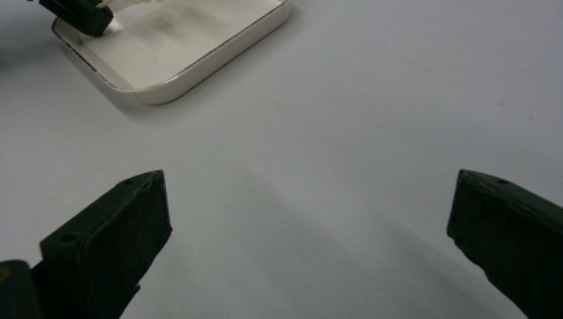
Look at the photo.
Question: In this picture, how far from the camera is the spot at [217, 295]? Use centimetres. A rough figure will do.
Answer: 11

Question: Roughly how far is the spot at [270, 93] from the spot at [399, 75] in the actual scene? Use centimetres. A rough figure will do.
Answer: 8

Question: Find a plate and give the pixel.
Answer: [198, 63]

